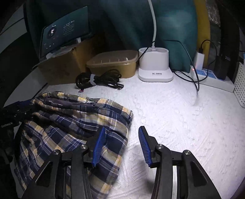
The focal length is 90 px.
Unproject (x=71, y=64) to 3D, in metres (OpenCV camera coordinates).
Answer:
(-0.155, -0.123, 0.240)

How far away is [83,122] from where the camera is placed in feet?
0.416

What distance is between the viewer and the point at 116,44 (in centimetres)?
27.8

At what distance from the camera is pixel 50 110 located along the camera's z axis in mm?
130

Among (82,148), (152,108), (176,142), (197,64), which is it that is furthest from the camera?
(197,64)

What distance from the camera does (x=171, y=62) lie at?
234mm

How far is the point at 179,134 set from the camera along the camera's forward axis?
0.121 metres

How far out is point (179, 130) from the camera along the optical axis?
0.125 meters

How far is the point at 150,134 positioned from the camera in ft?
0.441

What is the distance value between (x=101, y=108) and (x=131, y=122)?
0.053 m

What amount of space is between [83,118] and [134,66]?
184mm

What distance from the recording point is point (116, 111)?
139mm

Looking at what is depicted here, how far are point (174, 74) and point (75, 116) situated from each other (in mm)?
260

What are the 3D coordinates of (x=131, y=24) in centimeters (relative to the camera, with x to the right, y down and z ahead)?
(2.9, -23.0, 19.7)

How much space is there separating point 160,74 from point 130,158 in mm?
200

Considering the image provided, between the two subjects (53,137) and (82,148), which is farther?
(53,137)

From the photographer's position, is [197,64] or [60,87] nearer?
[197,64]

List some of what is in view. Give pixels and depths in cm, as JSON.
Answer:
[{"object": "plaid pants", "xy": [73, 122], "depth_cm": 12.8}, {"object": "white cover", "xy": [176, 122], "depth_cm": 13.6}]
